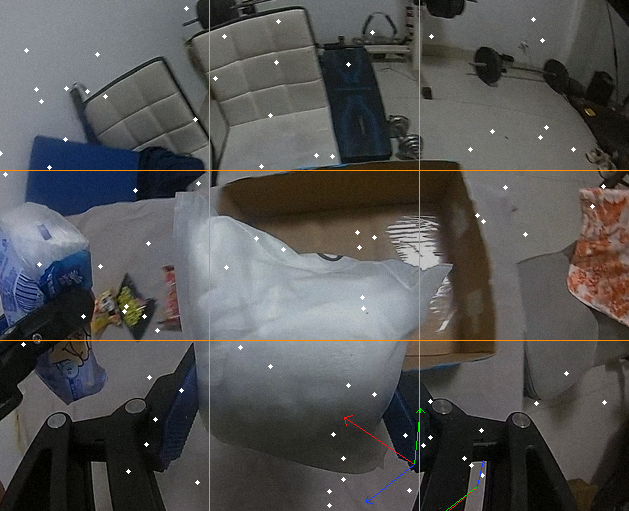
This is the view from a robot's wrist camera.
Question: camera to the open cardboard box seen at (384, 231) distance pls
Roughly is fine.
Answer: 17 in

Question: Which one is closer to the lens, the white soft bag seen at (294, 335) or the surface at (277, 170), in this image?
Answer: the white soft bag seen at (294, 335)

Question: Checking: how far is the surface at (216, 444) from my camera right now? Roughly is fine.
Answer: 14 in

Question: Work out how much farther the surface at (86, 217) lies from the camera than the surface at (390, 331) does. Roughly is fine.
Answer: 19 in

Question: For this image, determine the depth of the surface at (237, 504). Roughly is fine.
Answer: 12 in

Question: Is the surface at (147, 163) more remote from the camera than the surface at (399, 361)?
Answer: yep

